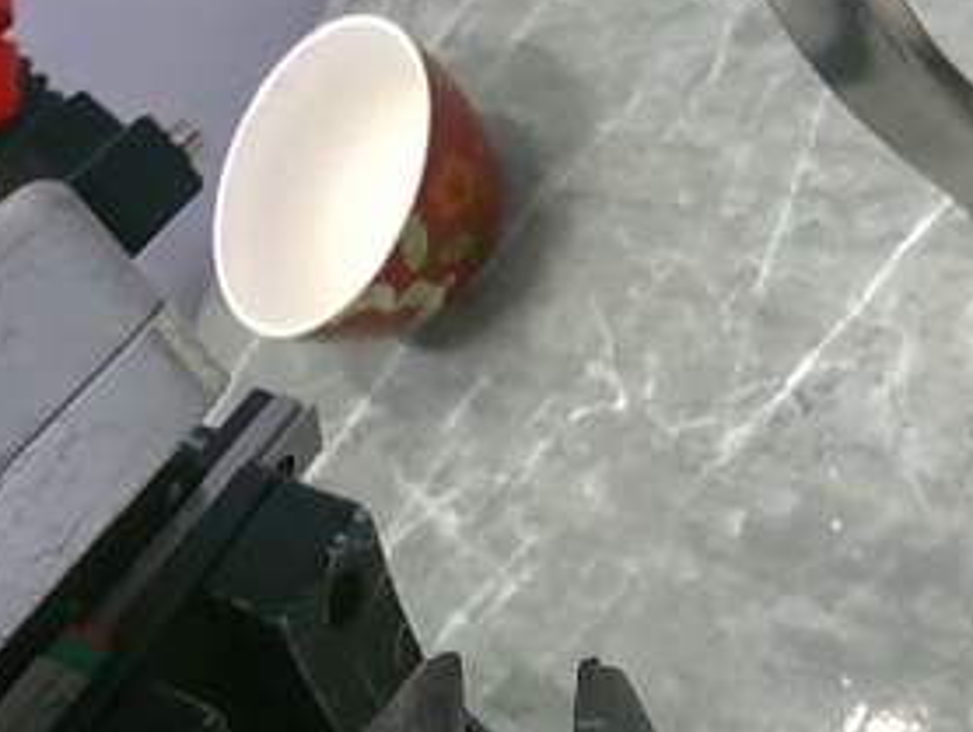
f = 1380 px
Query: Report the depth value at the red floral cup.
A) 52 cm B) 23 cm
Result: A
